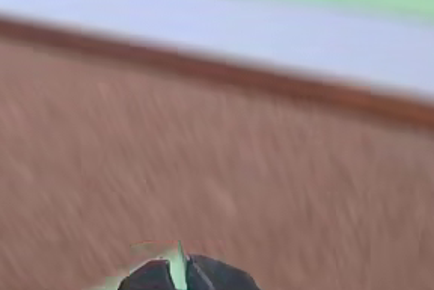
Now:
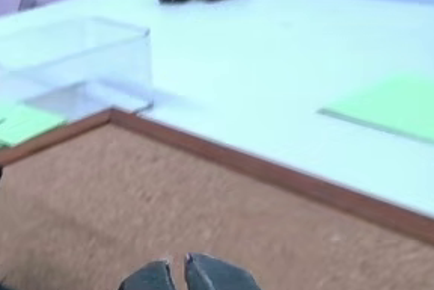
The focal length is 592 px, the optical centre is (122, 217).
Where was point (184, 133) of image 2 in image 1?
out of view
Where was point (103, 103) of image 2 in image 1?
out of view
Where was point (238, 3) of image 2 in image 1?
out of view
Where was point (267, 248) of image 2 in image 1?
[34, 111]
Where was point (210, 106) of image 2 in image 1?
out of view
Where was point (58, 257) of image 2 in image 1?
out of view
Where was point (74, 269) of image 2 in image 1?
out of view
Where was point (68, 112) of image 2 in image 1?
out of view
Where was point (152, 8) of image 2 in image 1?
out of view
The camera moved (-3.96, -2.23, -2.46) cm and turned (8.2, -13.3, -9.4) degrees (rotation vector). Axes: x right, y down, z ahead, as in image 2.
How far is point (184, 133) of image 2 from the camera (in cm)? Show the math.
Same point in image 1: out of view, so can't triangulate
Depth ≈ 37.3 cm
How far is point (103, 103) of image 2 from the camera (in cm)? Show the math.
Same point in image 1: out of view, so can't triangulate
Depth ≈ 42.6 cm
